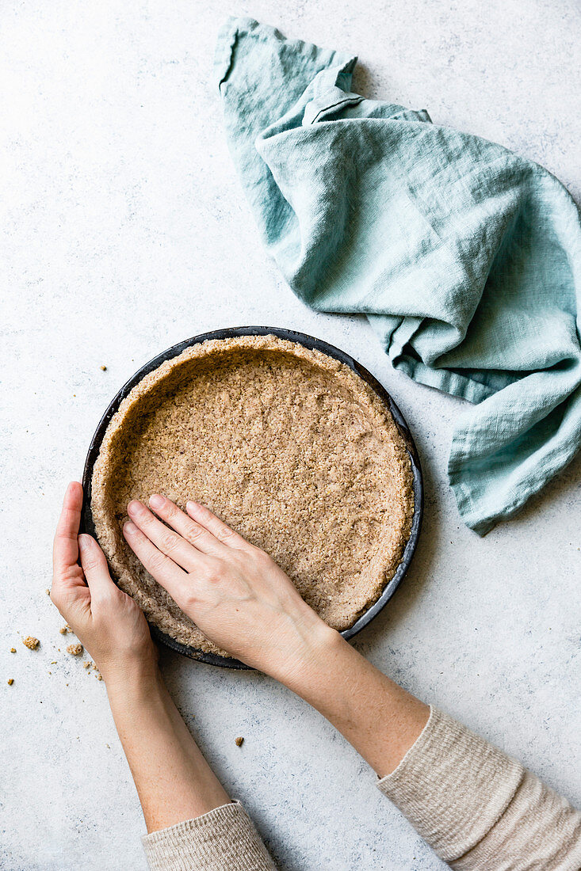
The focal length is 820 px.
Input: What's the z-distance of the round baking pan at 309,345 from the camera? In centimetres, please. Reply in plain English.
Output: Maybe 61.8 centimeters.
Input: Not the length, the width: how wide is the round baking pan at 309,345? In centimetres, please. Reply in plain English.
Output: I'd put it at 25.9 centimeters.
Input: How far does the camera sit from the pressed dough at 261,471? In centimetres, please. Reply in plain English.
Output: Close to 63.0 centimeters.
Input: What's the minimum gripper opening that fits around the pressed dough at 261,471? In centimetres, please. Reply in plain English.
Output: roughly 24.4 centimeters
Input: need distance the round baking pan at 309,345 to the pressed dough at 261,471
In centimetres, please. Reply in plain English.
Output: Approximately 10.4 centimeters.
